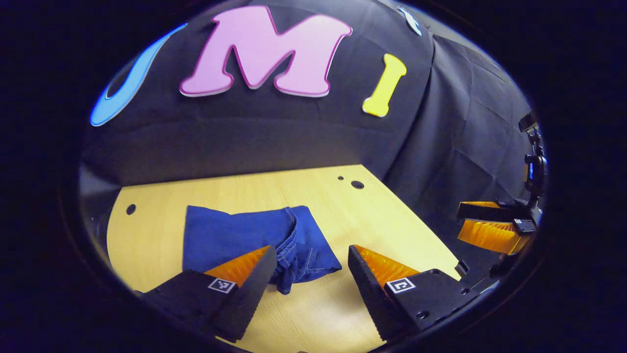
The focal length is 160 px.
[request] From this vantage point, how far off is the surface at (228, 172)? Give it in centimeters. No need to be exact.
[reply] 41 centimeters
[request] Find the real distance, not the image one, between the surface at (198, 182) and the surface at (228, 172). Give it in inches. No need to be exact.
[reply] 5 inches
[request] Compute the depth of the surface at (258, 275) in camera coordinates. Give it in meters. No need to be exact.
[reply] 0.09 meters
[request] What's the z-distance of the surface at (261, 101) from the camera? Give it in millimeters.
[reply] 299 millimeters
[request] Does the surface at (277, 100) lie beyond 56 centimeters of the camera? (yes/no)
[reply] no
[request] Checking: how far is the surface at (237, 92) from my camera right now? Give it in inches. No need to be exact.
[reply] 10 inches
